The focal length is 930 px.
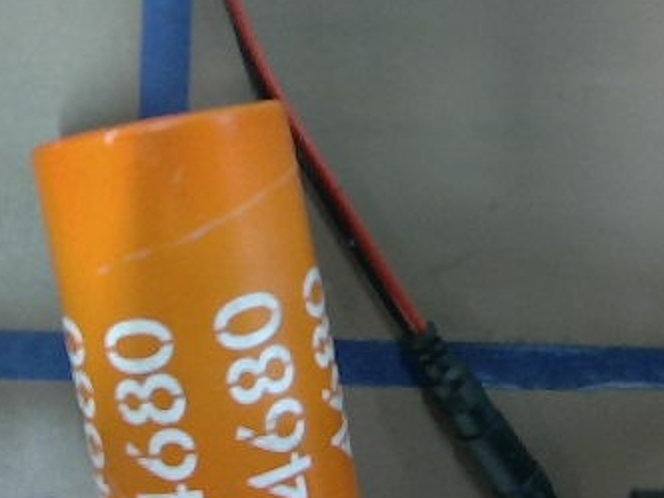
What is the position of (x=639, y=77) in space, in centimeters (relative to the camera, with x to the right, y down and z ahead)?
(6.7, -3.8, 20.6)

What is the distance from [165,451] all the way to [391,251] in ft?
0.224

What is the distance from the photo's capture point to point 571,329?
208mm

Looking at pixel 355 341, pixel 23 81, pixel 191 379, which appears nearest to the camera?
pixel 191 379

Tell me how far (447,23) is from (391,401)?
0.265ft

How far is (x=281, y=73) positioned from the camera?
0.188 m

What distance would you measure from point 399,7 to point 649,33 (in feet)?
0.187

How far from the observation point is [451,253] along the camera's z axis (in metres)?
0.200

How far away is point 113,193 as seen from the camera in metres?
0.147

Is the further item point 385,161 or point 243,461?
point 385,161

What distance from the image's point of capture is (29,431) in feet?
0.602

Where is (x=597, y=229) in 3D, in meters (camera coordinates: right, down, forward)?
(0.057, -0.005, 0.207)

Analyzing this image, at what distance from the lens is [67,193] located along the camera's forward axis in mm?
152

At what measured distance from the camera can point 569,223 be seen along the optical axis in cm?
20.6

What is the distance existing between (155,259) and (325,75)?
63 mm

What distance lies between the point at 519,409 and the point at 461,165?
54 millimetres

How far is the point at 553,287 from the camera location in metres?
0.206

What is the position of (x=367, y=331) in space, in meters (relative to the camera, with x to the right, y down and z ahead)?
(0.007, 0.017, 0.198)

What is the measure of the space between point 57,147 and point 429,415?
0.324 feet

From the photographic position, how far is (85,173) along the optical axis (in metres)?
0.149

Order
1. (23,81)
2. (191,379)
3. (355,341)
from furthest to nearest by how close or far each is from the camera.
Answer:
(355,341) > (23,81) > (191,379)

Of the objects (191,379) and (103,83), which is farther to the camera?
(103,83)

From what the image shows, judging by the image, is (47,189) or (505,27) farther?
(505,27)
